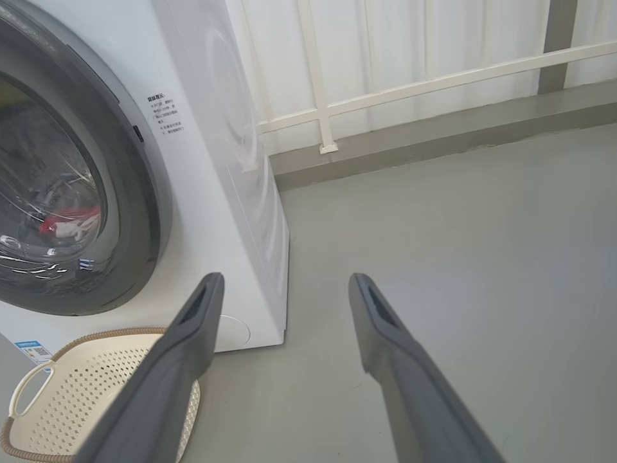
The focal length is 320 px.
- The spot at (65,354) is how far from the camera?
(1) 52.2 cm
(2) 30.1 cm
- (1)
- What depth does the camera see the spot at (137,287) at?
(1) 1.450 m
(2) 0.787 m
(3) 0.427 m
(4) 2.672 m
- (3)
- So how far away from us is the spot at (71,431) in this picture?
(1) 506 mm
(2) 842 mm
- (1)
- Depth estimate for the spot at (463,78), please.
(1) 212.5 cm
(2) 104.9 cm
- (2)
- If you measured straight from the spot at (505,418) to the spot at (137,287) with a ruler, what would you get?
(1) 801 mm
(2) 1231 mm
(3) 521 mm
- (3)
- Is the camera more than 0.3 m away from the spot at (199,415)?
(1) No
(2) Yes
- (2)
